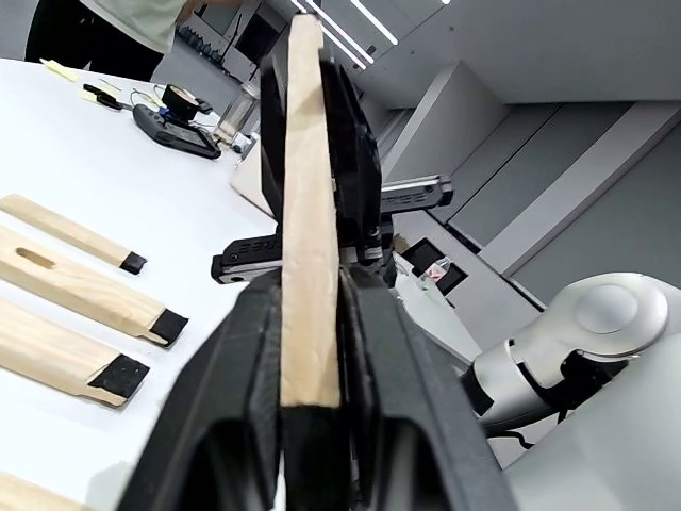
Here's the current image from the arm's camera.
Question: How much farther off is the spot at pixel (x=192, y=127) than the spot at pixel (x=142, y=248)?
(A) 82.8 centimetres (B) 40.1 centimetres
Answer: (B)

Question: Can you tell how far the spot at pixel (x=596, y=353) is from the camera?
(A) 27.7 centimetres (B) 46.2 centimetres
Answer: (A)

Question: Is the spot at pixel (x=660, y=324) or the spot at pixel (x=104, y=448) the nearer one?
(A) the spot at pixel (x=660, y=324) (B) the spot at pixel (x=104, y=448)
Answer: (B)

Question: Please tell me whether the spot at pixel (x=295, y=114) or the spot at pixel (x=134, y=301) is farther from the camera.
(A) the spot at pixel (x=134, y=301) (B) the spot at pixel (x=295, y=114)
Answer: (A)

